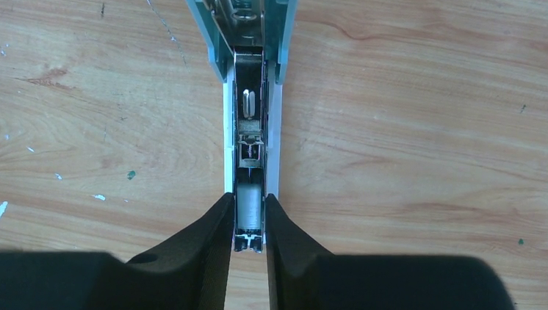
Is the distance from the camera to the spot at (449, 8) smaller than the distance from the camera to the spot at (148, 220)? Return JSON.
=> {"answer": true}
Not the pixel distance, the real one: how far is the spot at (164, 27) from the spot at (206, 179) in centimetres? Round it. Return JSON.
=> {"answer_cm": 8}
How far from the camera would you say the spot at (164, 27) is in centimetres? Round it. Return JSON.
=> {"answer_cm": 16}
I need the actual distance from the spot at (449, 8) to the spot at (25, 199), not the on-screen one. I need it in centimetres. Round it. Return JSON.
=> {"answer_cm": 26}
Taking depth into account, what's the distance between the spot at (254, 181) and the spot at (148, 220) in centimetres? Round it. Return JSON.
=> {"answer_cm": 8}
